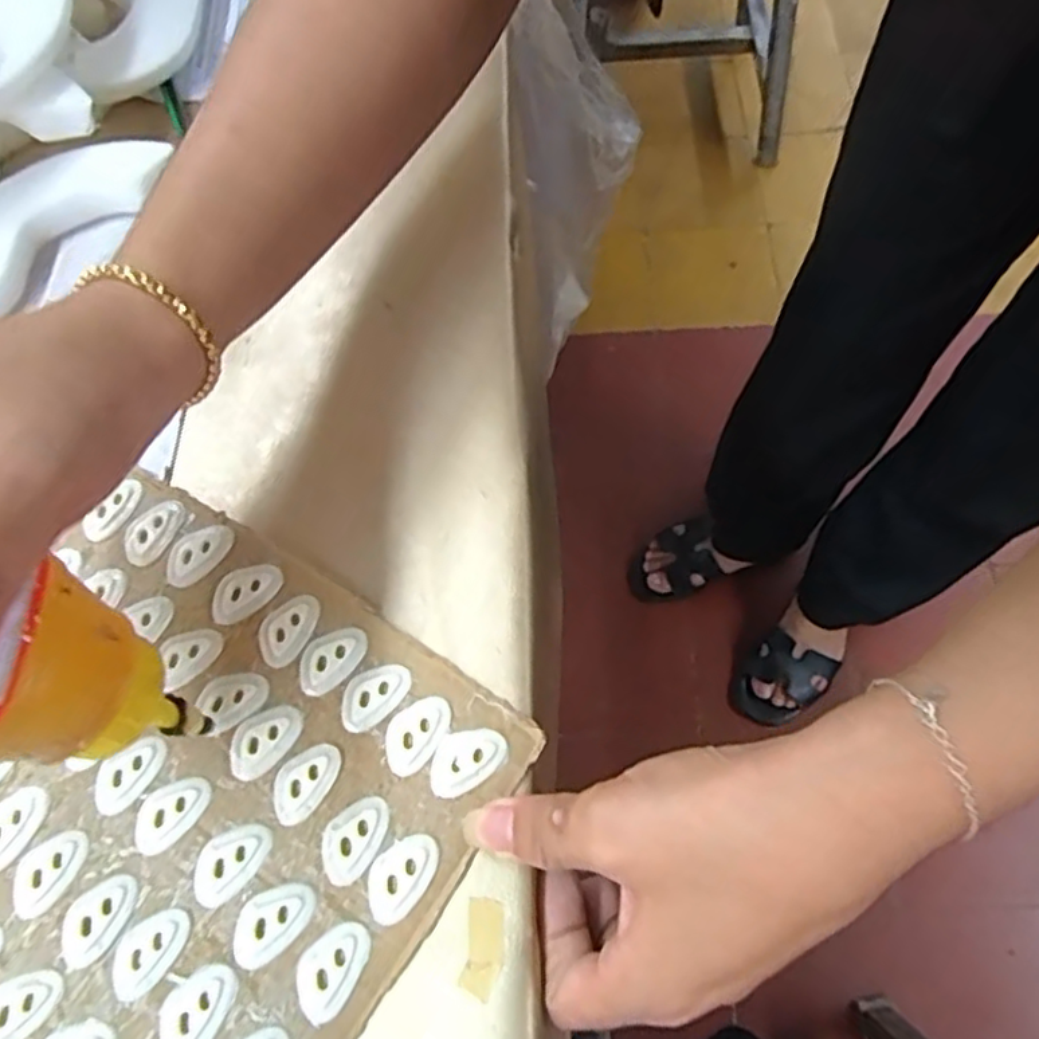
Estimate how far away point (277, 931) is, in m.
0.232
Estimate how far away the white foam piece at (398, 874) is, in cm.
24.0
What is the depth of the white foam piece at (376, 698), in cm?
26.2
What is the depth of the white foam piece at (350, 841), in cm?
24.3
